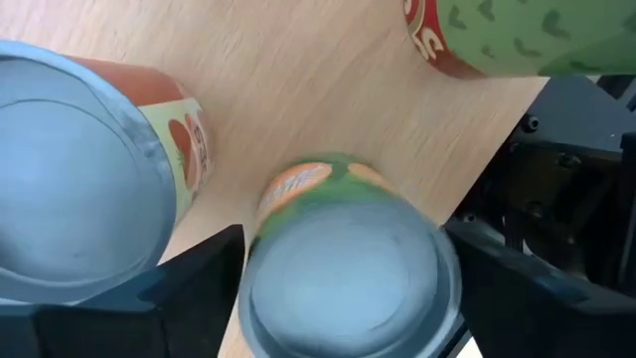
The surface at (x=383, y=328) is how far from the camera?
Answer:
9.6 cm
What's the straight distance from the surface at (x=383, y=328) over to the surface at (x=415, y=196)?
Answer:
7.5 cm
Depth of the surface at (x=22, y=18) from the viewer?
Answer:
11.6 cm
